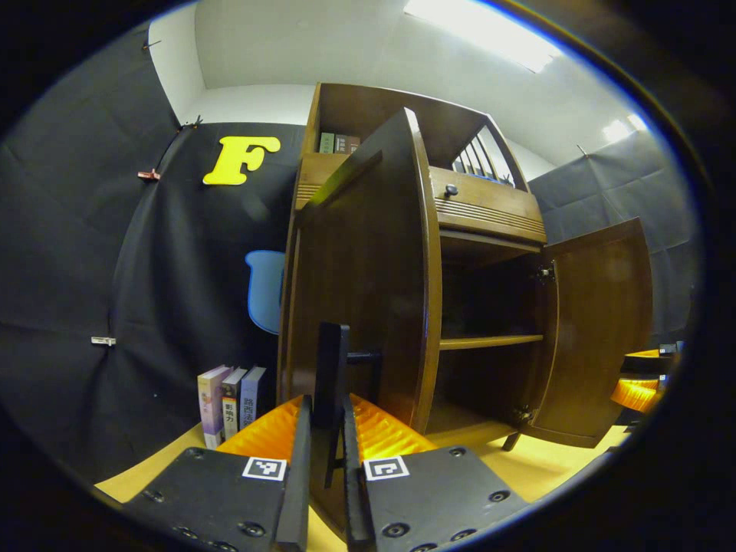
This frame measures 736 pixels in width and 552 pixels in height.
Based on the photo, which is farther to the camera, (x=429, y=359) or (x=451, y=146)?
(x=451, y=146)

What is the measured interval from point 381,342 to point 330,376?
0.050 m

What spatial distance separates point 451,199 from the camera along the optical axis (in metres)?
0.446

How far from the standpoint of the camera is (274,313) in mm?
774

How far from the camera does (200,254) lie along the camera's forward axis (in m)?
0.703

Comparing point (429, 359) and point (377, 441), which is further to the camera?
point (429, 359)

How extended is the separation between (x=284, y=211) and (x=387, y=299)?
0.814m

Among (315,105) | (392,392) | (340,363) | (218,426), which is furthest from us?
(315,105)

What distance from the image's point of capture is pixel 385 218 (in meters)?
0.175

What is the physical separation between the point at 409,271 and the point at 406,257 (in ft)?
0.035

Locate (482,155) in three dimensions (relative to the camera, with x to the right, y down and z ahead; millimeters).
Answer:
(469, -520, 772)

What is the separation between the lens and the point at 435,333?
129 mm

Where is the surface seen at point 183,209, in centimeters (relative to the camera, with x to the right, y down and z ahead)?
(-67.2, -29.2, 69.3)

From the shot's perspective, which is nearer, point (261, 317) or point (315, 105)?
point (315, 105)

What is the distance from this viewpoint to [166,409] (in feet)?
1.729

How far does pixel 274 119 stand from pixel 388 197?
1226mm

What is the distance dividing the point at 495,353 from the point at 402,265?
65.7 centimetres

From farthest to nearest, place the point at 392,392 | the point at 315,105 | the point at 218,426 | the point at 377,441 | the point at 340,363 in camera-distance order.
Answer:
the point at 315,105, the point at 218,426, the point at 392,392, the point at 340,363, the point at 377,441

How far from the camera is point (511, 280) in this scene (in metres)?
0.595

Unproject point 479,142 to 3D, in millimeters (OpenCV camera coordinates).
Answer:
(451, -561, 734)

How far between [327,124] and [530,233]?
765 mm

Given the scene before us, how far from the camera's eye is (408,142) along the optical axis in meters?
0.159

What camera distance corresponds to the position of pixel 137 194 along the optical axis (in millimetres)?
552
